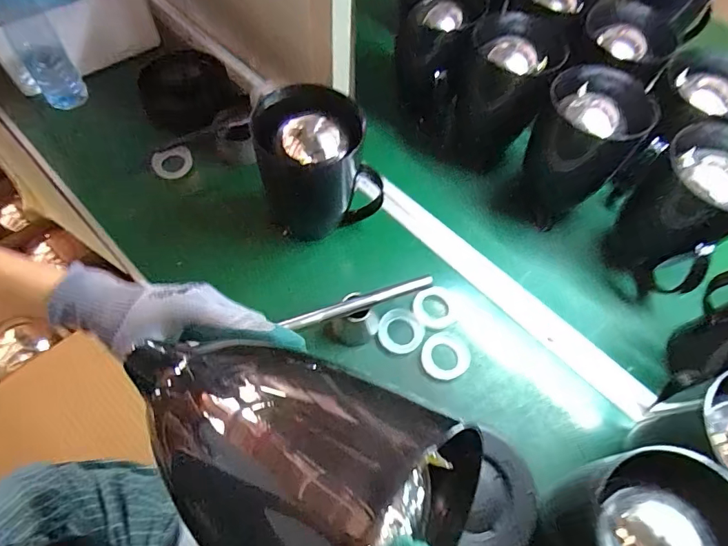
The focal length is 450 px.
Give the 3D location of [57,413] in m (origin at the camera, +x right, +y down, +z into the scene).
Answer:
(-0.402, 0.185, 0.591)

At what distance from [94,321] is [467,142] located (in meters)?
0.61

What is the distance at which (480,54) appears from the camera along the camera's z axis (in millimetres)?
652

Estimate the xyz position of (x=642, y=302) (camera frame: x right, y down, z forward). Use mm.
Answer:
(390, 41, 631)

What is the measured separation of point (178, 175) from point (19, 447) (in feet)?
1.40

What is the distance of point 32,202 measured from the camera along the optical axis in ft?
1.52

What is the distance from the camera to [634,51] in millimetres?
675

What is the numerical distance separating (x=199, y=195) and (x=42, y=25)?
33.9 cm

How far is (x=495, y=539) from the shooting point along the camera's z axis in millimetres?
384

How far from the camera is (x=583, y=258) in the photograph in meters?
0.69

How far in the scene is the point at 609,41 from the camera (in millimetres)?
651

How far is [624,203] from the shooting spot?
63.7 cm

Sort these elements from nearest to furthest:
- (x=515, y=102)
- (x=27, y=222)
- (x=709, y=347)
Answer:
(x=709, y=347), (x=515, y=102), (x=27, y=222)

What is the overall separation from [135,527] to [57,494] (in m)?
0.08

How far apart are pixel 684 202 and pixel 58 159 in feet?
3.04

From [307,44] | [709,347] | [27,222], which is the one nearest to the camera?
[709,347]

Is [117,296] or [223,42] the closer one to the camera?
[117,296]

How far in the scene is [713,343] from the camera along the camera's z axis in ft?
1.77

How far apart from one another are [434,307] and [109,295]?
0.40m

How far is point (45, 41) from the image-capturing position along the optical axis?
697 mm

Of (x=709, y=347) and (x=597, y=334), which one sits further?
(x=597, y=334)

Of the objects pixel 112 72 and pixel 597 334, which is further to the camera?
pixel 112 72

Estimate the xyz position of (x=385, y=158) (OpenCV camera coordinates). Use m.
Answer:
(0.039, -0.205, 0.805)
